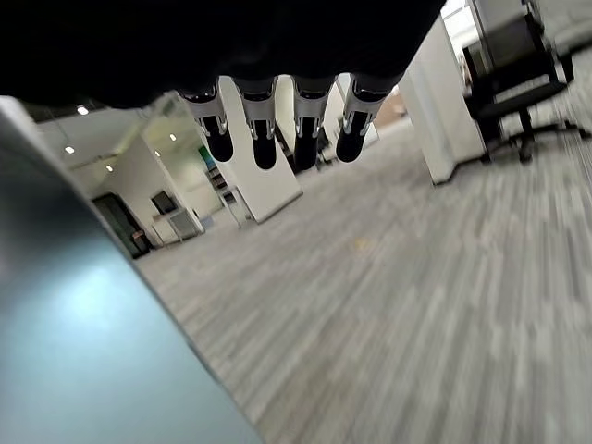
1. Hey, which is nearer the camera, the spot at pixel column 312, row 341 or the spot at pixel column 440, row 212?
the spot at pixel column 312, row 341
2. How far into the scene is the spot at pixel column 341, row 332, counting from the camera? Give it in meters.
1.08 meters
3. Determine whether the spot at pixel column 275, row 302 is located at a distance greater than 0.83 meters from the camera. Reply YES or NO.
YES
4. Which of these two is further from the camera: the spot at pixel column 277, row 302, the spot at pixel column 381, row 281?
the spot at pixel column 277, row 302
